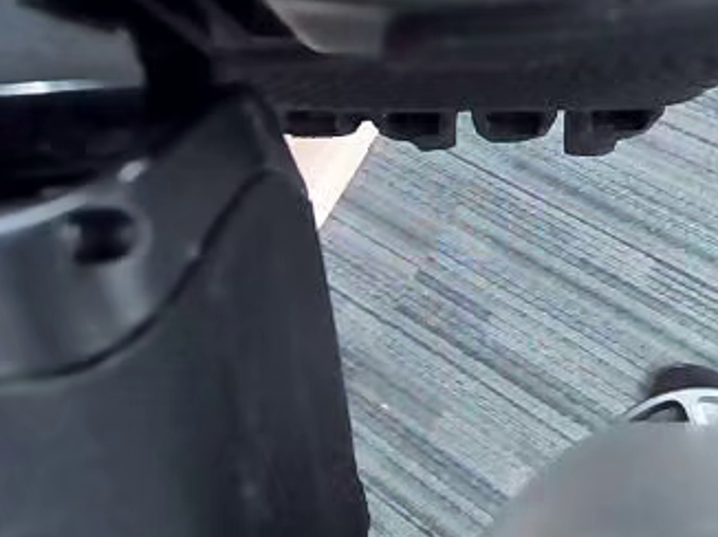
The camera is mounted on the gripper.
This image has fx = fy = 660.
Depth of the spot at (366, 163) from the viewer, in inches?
About 29.0 inches
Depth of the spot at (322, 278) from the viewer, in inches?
About 3.1 inches
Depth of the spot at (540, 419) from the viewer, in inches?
About 23.9 inches
